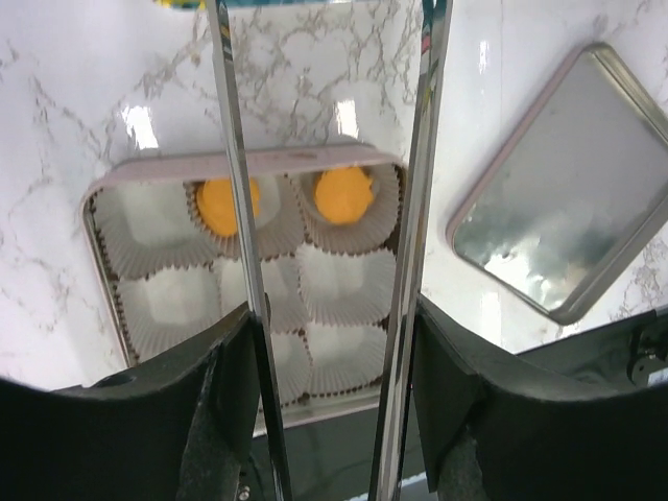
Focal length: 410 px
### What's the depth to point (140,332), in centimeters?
~26.4cm

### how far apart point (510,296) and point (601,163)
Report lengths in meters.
~0.135m

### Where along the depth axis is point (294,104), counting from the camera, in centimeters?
~26.0cm

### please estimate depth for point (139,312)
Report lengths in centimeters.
~26.7cm

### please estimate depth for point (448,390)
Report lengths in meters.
~0.091m

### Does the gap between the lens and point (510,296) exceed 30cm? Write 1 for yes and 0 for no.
1

